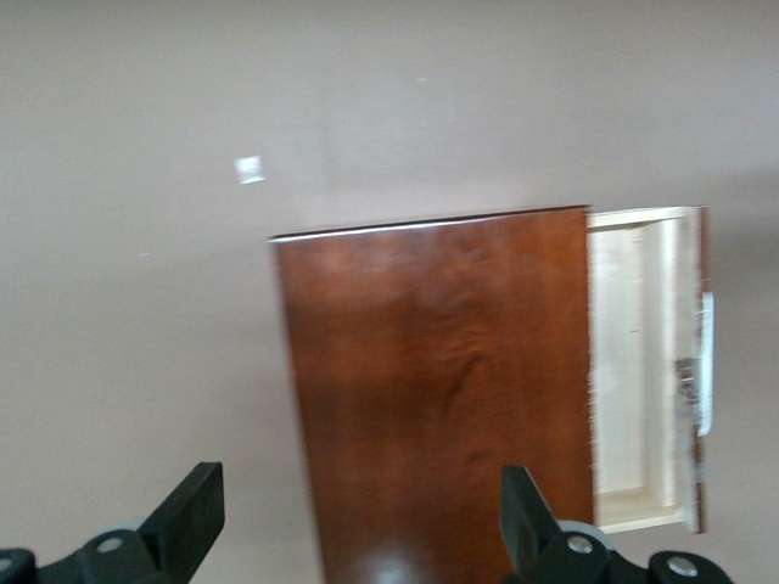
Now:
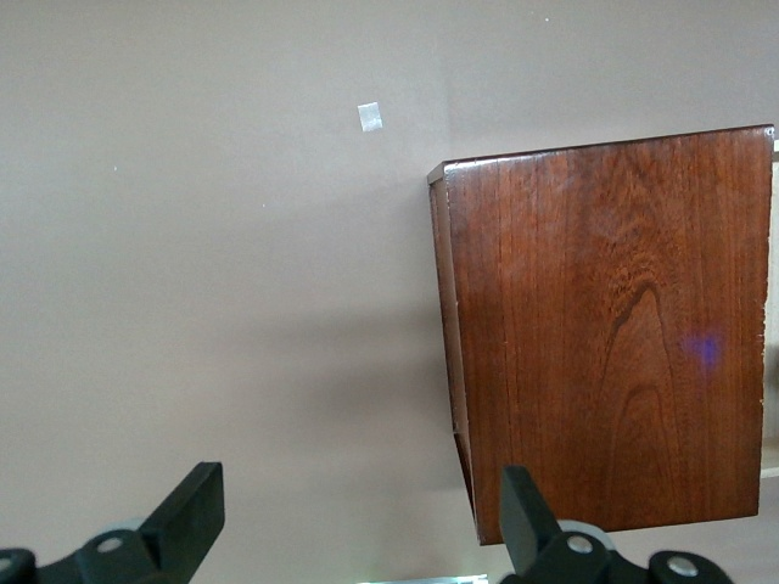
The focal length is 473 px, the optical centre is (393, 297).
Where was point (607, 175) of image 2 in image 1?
[434, 252]
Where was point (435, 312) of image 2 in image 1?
hidden
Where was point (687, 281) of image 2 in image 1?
[516, 353]
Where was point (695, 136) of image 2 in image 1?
[516, 216]
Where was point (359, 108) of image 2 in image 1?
[241, 161]
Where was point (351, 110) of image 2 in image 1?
[233, 162]
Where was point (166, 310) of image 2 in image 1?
[45, 357]
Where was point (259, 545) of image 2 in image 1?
out of view
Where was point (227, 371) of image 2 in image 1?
[110, 418]
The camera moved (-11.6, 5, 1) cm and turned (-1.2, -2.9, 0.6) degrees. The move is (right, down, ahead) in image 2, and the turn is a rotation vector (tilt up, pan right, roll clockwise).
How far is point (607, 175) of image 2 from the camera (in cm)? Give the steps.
Match in image 1: (434, 252)
Lens distortion: small
With the camera's turn undone = (434, 252) rotated by (1.2, 2.9, -0.6) degrees = (458, 241)
Shift in x = 458 - 607 = -149 px
Pixels from centre = 458 - 393 = 65 px
Depth = (focal length × move right - pixels from centre × move ahead) / shift = (473 × (-11.6) - 65 × 1) / (-149) = (-5486.8 - 65) / (-149) = -5551.8 / (-149) = 37.3 cm
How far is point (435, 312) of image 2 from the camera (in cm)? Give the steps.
Match in image 1: hidden, so can't triangulate
Depth by eye ≈ 59.8 cm
